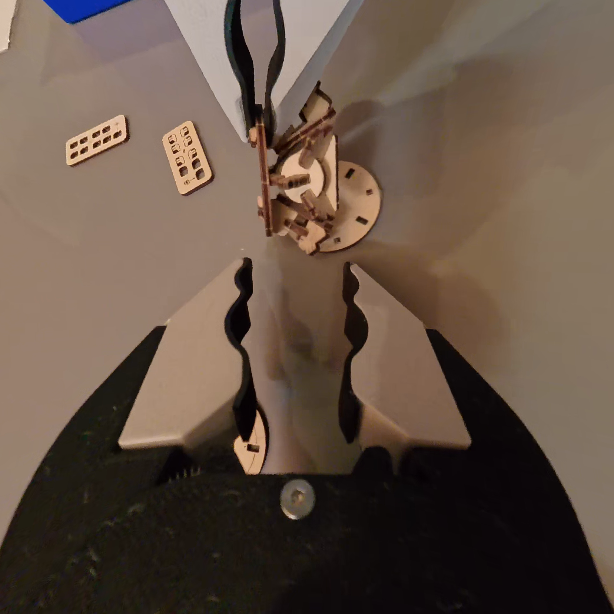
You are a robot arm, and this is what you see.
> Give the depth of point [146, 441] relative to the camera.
Approximately 6.3 cm
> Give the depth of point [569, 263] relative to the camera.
Approximately 13.2 cm
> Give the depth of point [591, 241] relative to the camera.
Approximately 13.1 cm
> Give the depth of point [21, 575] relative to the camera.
Approximately 4.6 cm
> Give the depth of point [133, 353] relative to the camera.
Approximately 8.4 cm
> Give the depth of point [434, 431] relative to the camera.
Approximately 6.6 cm
